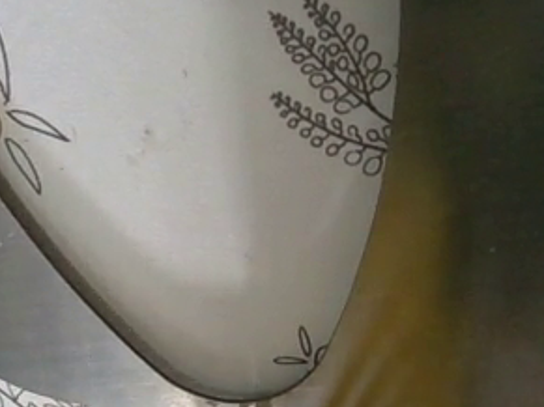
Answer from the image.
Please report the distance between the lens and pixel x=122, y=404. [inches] approximately 3.7 in
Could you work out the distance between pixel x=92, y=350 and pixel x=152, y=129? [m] approximately 0.031 m
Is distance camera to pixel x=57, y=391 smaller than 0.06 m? no
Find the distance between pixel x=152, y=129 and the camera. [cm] approximately 8.0 cm
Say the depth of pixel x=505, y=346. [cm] approximately 8.5 cm
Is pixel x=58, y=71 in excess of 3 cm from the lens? yes
